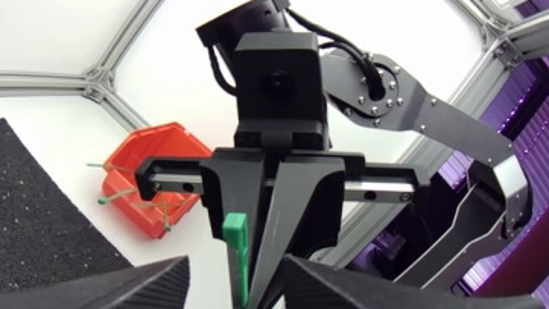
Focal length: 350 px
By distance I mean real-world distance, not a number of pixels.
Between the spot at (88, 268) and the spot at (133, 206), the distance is 13.4 cm.
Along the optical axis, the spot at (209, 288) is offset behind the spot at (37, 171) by 10.9 cm.
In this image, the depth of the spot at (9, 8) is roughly 43.1 cm.
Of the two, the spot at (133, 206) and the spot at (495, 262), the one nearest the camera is the spot at (133, 206).
